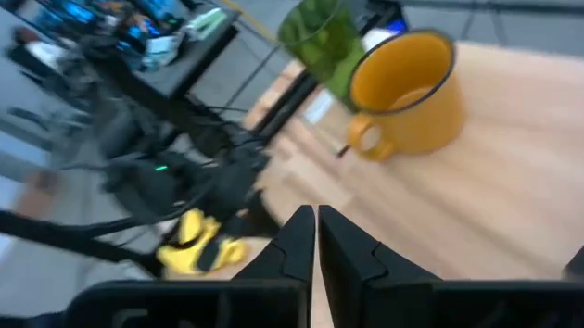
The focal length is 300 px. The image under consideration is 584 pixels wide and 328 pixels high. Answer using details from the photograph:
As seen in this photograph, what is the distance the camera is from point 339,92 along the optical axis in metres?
0.416

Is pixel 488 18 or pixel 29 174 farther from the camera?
pixel 29 174

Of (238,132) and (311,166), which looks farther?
(238,132)

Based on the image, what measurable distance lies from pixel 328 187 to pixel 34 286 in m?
3.911

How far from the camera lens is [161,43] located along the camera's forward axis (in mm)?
1164

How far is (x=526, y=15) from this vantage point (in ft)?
4.500

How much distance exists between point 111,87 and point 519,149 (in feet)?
1.647

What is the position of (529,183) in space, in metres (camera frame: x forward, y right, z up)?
(0.279, 0.221, -0.019)

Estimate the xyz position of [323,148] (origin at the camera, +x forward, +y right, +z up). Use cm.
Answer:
(66.8, 7.0, 3.4)

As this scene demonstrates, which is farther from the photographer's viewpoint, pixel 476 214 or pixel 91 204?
pixel 91 204

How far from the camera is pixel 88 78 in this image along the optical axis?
41.9cm

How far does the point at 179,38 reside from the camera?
110.7 centimetres

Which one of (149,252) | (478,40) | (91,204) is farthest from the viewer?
(91,204)

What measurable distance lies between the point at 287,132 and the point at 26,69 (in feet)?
14.370

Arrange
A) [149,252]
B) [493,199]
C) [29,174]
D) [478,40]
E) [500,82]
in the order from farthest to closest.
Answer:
[29,174] → [478,40] → [149,252] → [500,82] → [493,199]

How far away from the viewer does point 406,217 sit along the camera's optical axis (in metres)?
0.485

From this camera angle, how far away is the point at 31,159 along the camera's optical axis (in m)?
4.369

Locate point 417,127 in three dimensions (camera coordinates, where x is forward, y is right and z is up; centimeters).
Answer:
(31.5, 13.1, 3.8)

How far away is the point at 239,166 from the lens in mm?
365

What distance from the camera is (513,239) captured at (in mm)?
265

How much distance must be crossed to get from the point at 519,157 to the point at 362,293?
0.315 m

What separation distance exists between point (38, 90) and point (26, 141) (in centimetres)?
87.1

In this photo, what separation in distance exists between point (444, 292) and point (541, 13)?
71.74 inches
